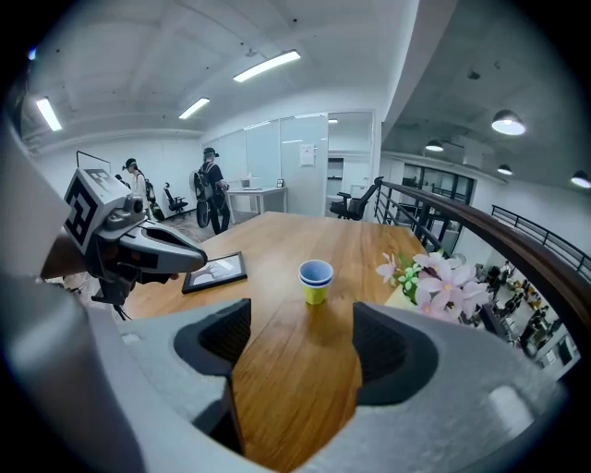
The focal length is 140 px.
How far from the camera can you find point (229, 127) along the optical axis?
337.6 cm

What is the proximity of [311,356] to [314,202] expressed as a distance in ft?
10.587

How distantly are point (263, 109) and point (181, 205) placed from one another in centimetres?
386.0

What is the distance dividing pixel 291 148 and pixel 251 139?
4.132 feet

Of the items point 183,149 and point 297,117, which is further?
point 183,149

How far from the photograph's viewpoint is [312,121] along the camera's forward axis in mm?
2564

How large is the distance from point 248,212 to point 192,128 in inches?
149.54

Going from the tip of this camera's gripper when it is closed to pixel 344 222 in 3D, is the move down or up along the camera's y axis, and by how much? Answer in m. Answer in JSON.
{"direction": "up", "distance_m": 0.129}

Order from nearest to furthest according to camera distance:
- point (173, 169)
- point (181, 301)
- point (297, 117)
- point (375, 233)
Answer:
point (181, 301) < point (375, 233) < point (297, 117) < point (173, 169)

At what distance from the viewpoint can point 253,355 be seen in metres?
0.208

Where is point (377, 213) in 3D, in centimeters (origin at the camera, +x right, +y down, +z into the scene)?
(192.3, -49.6, 309.2)

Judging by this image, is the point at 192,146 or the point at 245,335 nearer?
the point at 245,335

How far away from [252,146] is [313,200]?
2.234m

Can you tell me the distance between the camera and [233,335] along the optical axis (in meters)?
0.064

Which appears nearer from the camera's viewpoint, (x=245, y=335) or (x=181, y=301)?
(x=245, y=335)

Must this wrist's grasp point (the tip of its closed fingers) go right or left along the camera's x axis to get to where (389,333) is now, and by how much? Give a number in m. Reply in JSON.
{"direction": "right", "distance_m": 0.049}

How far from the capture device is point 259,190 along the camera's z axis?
2.776 m

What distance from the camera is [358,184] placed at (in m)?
4.644

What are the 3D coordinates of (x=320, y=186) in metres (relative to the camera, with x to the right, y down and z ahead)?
(0.533, -1.096, 3.057)

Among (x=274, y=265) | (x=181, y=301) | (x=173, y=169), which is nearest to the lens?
(x=181, y=301)

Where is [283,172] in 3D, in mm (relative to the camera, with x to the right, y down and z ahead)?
(-329, -1527, 3262)

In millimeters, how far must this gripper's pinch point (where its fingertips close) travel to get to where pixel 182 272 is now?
137

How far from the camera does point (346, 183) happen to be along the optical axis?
15.940 ft

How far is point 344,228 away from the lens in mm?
745

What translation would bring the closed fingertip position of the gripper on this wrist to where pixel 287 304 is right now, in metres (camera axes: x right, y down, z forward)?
(-0.017, 0.119, 0.216)

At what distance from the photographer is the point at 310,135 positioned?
2.705 m

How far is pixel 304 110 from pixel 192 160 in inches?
167.50
